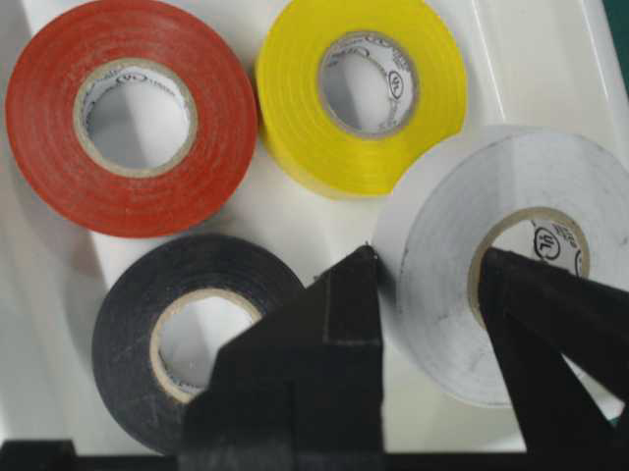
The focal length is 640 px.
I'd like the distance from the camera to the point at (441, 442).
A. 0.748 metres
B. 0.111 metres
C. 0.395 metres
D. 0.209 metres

D

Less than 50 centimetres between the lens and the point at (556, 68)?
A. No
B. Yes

B

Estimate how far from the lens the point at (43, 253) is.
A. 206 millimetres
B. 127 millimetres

A

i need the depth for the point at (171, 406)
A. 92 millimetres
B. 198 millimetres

B

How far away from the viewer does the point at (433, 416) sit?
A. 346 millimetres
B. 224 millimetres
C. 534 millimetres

B

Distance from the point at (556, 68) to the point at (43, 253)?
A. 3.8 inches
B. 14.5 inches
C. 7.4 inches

C

